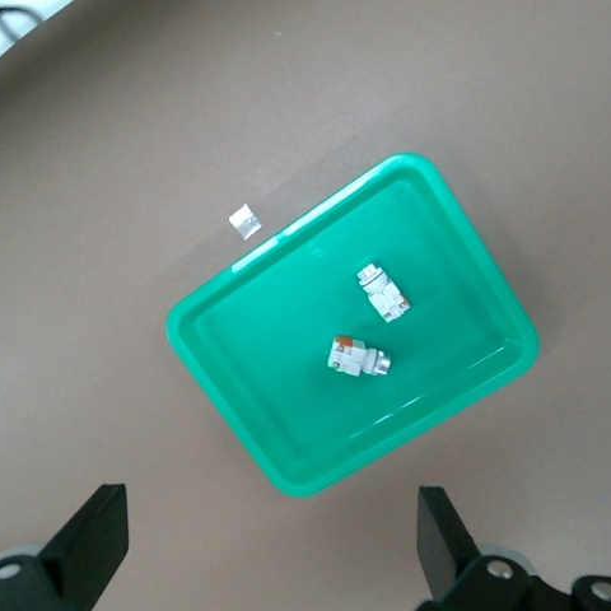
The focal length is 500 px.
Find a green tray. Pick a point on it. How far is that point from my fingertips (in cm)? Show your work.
Where the fingertips would meet: pixel (274, 497), depth ~ 16.4 cm
Green tray: pixel (252, 334), depth ~ 55.5 cm
Forward = object depth - fingertip depth = 55.5 - 16.4 = 39.1 cm
Right of the fingertips ~ -4.9 cm
Down from the fingertips ~ -3.6 cm
Straight-line distance = sqrt(forward**2 + right**2 + down**2) = sqrt(39.1**2 + (-4.9)**2 + (-3.6)**2) = 39.6 cm
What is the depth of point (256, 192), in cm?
52.4
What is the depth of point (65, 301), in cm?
56.6
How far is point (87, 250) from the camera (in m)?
0.551
